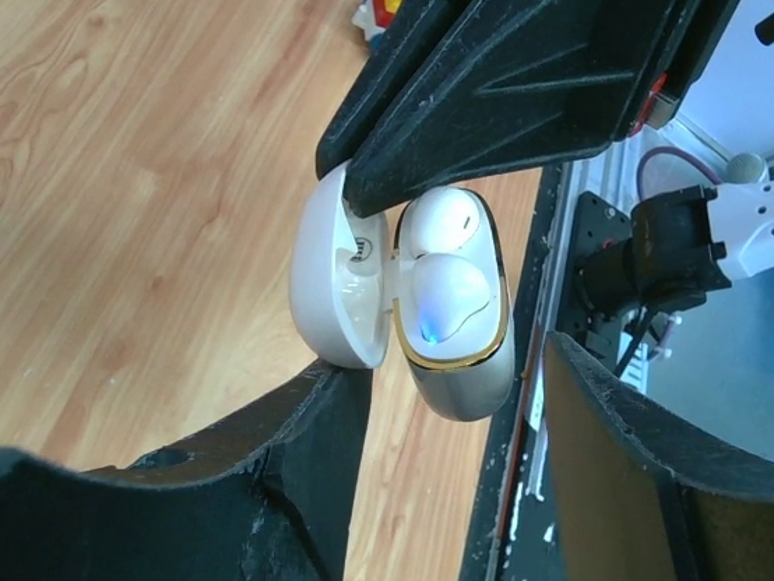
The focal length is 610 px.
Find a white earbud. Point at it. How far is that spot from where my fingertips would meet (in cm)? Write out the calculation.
Where the fingertips would meet: pixel (456, 341), depth: about 14.9 cm
White earbud: pixel (444, 210), depth: about 13.3 cm
Ahead = object depth - fingertip depth = 13.3 - 14.9 = -1.6 cm
Right of the fingertips: about -0.2 cm
Down from the fingertips: about -3.1 cm
Total distance = sqrt(ahead^2 + right^2 + down^2) = sqrt((-1.6)^2 + (-0.2)^2 + (-3.1)^2) = 3.5 cm
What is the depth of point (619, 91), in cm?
15.7
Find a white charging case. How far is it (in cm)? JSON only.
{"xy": [349, 271], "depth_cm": 11.7}
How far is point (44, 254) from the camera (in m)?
0.342
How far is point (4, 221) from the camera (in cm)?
33.6
